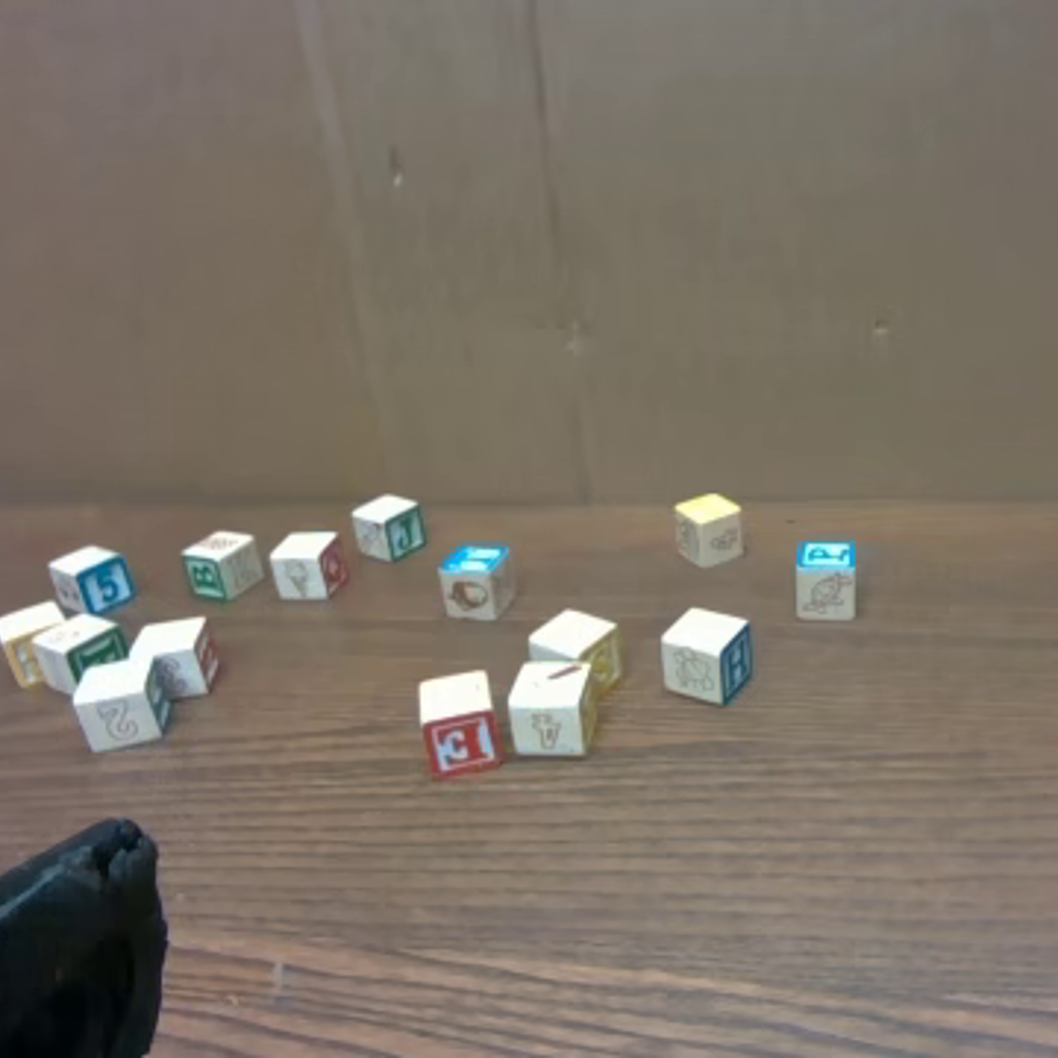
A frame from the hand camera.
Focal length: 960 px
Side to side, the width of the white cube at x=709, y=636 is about 40 millimeters.
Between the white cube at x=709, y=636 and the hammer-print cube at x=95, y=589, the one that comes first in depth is the white cube.
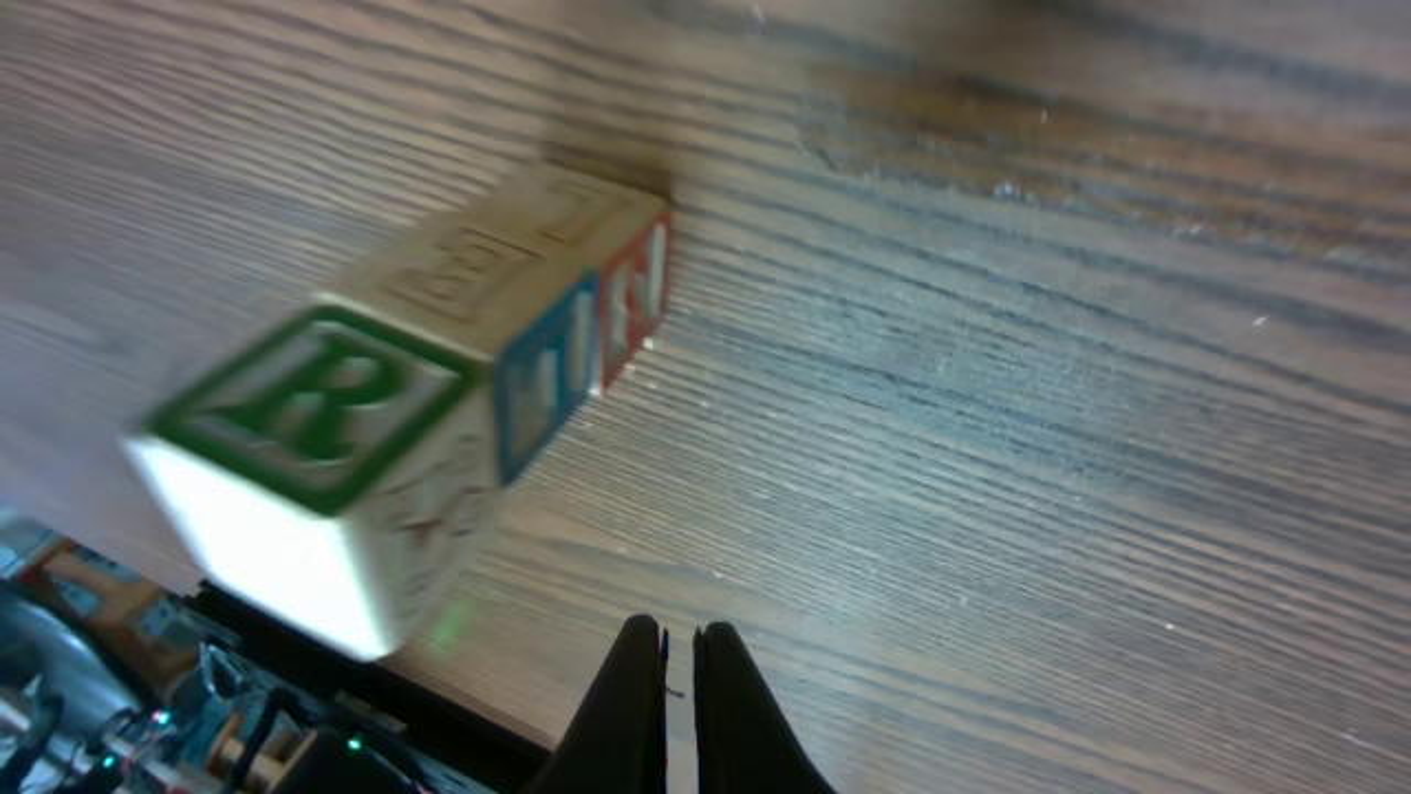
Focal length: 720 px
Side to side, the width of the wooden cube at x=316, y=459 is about 41 millimeters.
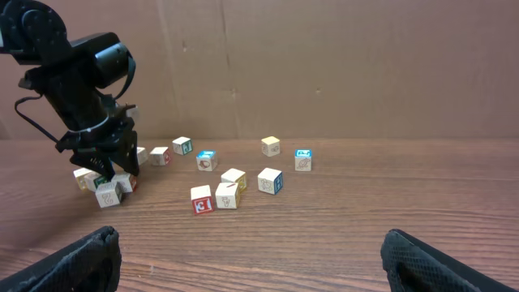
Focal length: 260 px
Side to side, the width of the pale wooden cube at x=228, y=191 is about 37 millimeters.
